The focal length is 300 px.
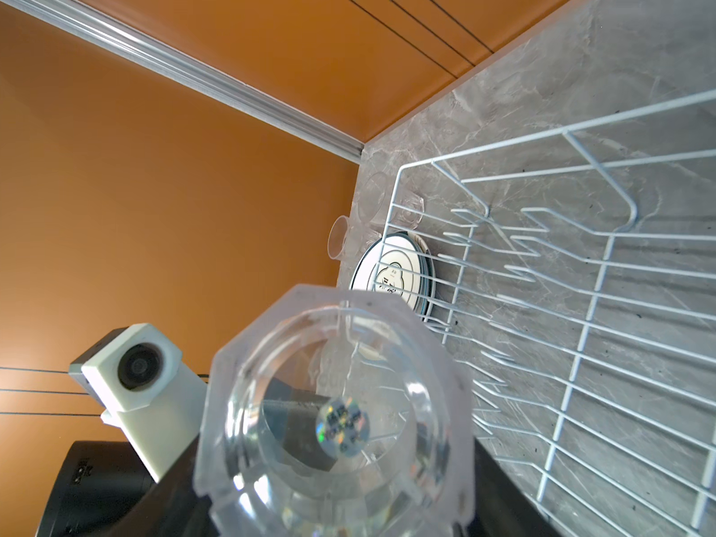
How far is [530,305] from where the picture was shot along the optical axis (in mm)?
335

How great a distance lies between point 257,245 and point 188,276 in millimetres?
168

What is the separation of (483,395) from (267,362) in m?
0.358

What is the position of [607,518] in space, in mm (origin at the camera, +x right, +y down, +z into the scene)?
(196, 185, 260)

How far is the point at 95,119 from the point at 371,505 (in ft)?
2.593

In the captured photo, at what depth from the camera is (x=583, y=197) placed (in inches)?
12.75

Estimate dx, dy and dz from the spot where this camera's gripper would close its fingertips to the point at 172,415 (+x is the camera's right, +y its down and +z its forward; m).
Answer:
(-0.098, 0.032, 0.073)

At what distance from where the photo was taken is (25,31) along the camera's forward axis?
0.500m

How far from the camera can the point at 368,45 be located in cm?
52.3

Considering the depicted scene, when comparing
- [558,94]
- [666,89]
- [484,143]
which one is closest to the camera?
[666,89]

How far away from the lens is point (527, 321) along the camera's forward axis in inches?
13.56

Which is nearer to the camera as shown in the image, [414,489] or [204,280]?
[414,489]

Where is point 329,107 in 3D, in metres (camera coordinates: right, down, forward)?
(-0.071, -0.362, 0.709)

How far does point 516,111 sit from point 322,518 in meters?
0.475

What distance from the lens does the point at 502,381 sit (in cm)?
35.3

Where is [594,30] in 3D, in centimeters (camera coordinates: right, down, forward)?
(26.1, -24.8, 35.0)

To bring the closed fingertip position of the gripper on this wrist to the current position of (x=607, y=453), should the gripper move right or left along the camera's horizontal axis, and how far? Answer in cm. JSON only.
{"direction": "right", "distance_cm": 21.2}

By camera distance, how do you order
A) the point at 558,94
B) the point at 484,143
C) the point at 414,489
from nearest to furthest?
the point at 414,489
the point at 558,94
the point at 484,143

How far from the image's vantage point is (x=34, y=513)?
20.63 inches

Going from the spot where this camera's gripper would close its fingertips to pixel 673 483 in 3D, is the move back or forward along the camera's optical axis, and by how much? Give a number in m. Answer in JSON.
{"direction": "forward", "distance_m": 0.141}

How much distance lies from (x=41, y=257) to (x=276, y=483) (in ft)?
2.408

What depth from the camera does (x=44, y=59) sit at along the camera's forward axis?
51.4 cm

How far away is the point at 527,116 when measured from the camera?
0.398 metres

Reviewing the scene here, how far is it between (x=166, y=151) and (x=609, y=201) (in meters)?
0.750

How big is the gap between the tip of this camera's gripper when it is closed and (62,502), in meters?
0.195

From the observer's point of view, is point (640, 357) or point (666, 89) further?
point (666, 89)

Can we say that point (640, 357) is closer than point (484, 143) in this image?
Yes
